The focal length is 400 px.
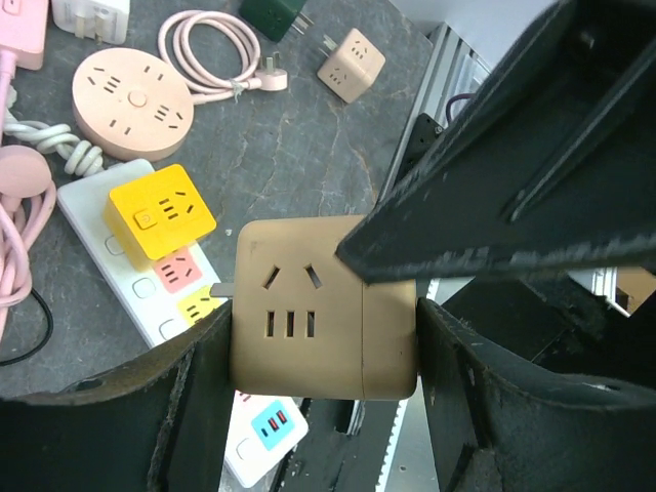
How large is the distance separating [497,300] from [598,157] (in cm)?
9.8

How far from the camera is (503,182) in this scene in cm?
8.8

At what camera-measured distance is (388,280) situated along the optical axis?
89mm

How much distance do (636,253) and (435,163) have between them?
1.72 inches

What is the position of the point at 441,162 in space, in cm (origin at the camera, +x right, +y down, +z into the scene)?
(2.5, -2.0, 9.5)

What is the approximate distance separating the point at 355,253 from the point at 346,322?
3.1cm

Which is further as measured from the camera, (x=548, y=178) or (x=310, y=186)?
(x=310, y=186)

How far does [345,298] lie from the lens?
0.118 m

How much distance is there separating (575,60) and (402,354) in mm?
86

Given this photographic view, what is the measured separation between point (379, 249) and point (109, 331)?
33.0 cm

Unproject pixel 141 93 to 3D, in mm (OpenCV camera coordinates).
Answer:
(-175, -140, 364)

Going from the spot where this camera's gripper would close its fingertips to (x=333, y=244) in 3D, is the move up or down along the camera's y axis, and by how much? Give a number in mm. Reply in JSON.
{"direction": "up", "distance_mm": 19}

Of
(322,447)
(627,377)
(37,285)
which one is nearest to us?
(627,377)

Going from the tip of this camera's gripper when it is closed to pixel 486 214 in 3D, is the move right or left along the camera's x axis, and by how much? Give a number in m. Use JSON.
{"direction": "right", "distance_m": 0.034}

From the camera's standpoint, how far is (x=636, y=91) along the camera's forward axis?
3.19 inches

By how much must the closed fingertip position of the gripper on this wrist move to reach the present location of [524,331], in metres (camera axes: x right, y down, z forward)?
(0.079, 0.015, 0.012)

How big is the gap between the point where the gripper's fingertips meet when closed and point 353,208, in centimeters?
36.4

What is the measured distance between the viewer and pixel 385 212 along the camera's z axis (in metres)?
0.094

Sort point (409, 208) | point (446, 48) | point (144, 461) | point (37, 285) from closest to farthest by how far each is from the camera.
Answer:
point (144, 461) → point (409, 208) → point (37, 285) → point (446, 48)

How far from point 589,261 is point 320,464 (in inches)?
16.36

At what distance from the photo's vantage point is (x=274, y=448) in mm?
367

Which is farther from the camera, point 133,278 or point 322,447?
point 322,447

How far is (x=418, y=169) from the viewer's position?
9.5 cm

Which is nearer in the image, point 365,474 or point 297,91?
point 365,474

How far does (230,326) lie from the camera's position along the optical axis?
10.4 centimetres

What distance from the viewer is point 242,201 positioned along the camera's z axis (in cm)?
42.9

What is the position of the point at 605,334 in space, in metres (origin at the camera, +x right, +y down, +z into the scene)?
(0.104, 0.034, 0.153)
